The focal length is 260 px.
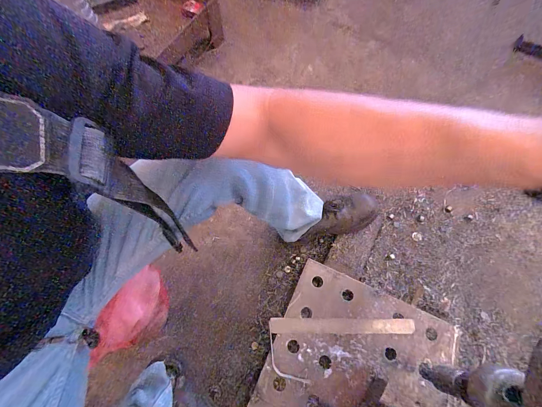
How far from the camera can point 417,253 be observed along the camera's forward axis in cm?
74.1

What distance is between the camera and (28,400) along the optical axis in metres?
0.348

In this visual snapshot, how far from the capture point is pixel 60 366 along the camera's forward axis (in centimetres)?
38.3

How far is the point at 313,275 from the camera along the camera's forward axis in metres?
0.623

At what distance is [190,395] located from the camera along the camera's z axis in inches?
21.92

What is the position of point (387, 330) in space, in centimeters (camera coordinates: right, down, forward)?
(25.6, 28.0, 57.1)

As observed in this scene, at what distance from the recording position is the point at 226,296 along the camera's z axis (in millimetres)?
698

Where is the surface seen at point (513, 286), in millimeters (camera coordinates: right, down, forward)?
(675, 230, 722)

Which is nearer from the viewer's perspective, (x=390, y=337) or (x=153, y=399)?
(x=153, y=399)

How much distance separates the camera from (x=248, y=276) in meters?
0.716

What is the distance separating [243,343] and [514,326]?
2.310 feet

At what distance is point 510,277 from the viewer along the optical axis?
73.2 cm

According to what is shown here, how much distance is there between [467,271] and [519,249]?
0.651 feet

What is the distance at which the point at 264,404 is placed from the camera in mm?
527

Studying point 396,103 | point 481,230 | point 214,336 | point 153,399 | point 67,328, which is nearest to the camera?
point 396,103

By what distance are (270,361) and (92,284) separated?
379mm

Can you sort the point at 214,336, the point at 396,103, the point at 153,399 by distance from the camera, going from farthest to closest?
the point at 214,336, the point at 153,399, the point at 396,103

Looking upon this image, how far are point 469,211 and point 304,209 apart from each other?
591 mm

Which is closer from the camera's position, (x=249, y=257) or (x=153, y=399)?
(x=153, y=399)

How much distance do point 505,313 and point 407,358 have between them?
354 millimetres

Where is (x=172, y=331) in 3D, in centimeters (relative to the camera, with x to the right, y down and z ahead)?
(-25.1, 32.7, 66.3)

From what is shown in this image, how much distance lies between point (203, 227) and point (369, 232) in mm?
476

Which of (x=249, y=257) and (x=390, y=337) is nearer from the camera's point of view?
(x=390, y=337)
